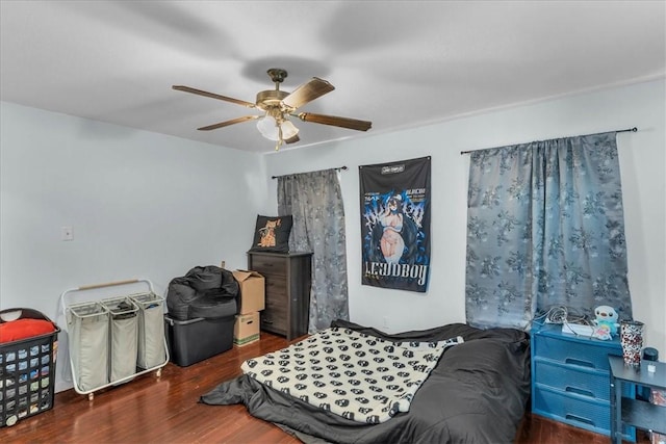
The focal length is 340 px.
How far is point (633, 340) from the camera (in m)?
2.025
